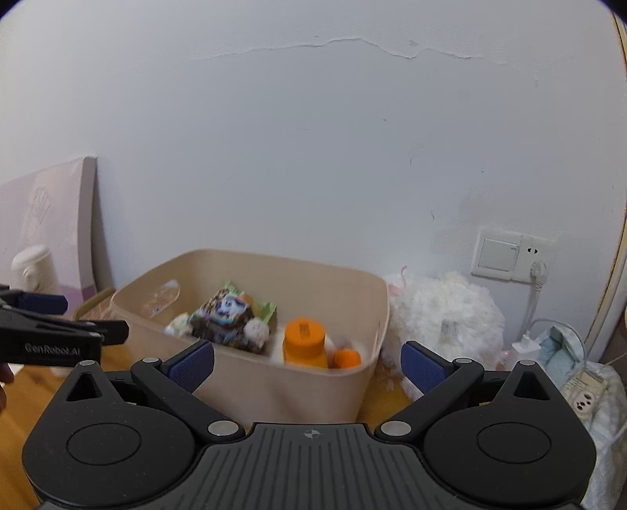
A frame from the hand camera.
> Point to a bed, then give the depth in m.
No bed in this image.
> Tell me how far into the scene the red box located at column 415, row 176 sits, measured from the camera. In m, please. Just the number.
Not in this picture.
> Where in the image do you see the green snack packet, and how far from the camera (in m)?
column 230, row 309, 0.360 metres
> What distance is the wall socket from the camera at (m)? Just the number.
0.410
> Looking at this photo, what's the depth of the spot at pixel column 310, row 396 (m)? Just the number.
0.211
